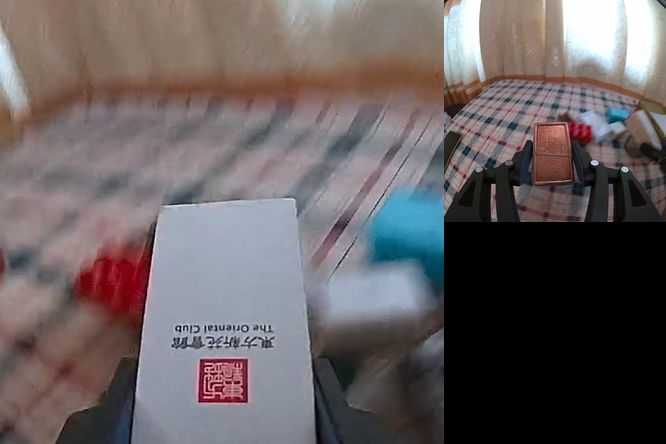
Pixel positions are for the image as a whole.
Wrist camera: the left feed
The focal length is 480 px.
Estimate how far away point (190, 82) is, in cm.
53.2
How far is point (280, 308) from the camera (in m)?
0.11
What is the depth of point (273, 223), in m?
0.12
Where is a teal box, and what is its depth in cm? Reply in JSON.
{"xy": [434, 238], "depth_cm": 21.3}
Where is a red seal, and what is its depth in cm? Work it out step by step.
Location: (223, 381)
Opposite edges: (197, 380), (248, 380)
Size in pixels = 248 − 197 = 51 px
True size ≈ 1.1 cm
Distance from the camera = focal length × true size ÷ size in pixels = 480 × 1.1 ÷ 51 = 10.4 cm
